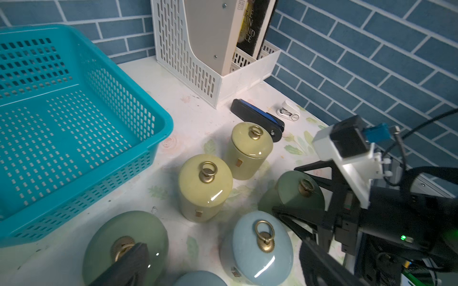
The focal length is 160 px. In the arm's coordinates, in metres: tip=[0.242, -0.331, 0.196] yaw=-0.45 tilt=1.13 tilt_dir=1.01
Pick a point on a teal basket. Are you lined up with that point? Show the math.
Teal basket: at (158, 116)
Spot straight below the gripper: (195, 267)
Error right in the image ≈ -0.087 m
Error up in the image ≈ 0.181 m
Image right, in the arm's axes = (cos(yaw), sin(yaw)) = (cos(-0.45), sin(-0.45)) = (0.900, -0.435)
Image up, in the arm's axes = (-sin(yaw), cos(yaw)) = (0.435, 0.900)
Move = error right × image right + error up × image up = -0.087 × (0.900, -0.435) + 0.181 × (0.435, 0.900) = (0.000, 0.201) m
New position = tip + move = (0.242, -0.331) + (0.000, 0.201) = (0.242, -0.130) m
Distance to move = √(0.000² + 0.201²) = 0.201 m
Lined up (within 0.02 m)? 0.201 ≥ 0.02, so no
